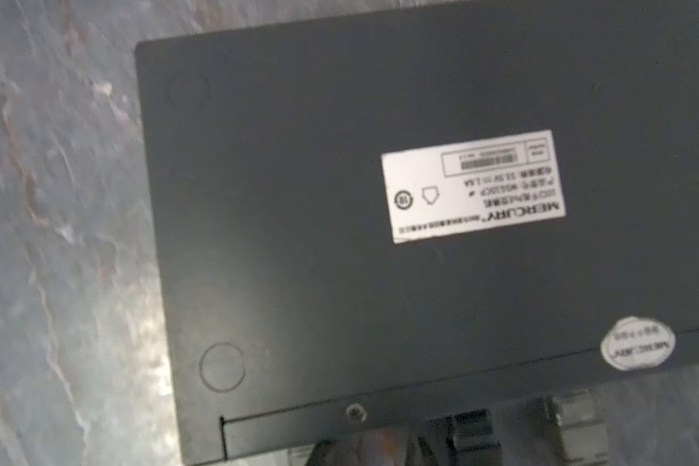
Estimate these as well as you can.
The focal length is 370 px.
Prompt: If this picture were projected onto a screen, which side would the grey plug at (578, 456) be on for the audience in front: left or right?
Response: Right

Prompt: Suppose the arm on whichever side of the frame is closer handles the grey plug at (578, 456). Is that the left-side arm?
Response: No

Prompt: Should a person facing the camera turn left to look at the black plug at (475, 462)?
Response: Yes

